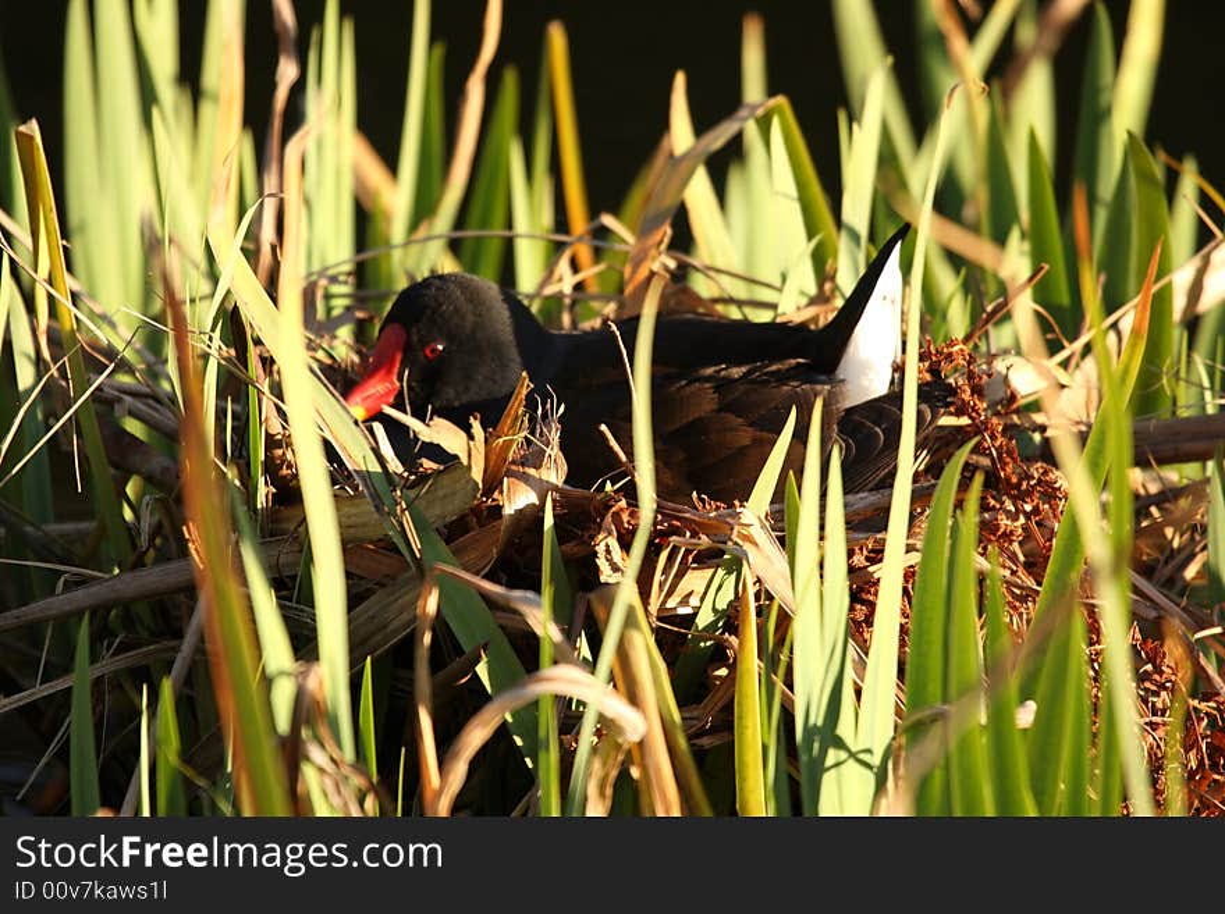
Query: Tell me how far into the scene the moorhen at (x=688, y=374) sits, measured from the camera. Measure in cm. A rough figure will do. Return JSON.
Result: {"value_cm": 111}
